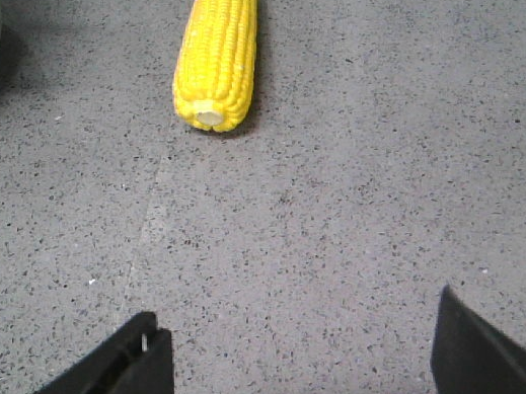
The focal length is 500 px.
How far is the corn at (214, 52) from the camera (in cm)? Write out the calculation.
True span: about 4.8 cm
Edge pixels: (181, 50), (254, 55)
Apparent span = sqrt((254 - 181)^2 + (55 - 50)^2) = 73 px
Depth = focal length * true span / apparent span = 500 * 4.8 / 73 = 32.9 cm
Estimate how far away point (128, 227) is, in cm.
30.2
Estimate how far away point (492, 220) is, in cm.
29.9
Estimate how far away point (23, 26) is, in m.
0.409
